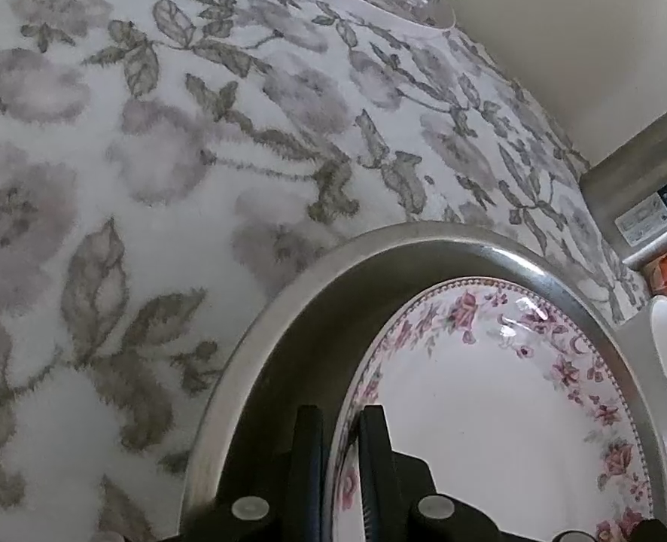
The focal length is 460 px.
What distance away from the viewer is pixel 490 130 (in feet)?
1.284

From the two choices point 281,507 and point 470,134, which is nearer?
point 281,507

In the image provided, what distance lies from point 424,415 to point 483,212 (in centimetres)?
19.4

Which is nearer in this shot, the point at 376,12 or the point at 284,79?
the point at 284,79

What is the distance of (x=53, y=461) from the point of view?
115 millimetres

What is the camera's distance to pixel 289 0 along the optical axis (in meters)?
0.330

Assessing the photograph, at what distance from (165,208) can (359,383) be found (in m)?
0.114

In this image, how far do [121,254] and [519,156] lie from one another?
35.9 centimetres

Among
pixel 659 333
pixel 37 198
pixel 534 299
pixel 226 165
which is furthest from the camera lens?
pixel 659 333

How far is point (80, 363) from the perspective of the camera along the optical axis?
0.135 meters

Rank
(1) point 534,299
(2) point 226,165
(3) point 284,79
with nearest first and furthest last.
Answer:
(1) point 534,299
(2) point 226,165
(3) point 284,79

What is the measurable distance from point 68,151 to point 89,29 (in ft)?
0.320

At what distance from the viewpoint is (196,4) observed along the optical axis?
10.47 inches

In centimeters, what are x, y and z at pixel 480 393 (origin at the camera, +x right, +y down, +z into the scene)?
(5.8, 4.7, 17.0)

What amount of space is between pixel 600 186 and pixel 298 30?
0.345 m

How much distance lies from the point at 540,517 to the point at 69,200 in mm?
233

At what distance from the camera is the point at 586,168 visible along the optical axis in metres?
0.513

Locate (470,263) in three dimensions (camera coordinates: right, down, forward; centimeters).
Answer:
(5.1, -0.3, 16.7)

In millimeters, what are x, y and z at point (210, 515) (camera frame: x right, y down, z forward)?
(-22, 42, 71)

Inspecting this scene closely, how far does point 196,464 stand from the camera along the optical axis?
0.088 m

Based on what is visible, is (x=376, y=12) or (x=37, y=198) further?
(x=376, y=12)

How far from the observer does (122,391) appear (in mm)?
138

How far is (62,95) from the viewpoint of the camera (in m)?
0.180
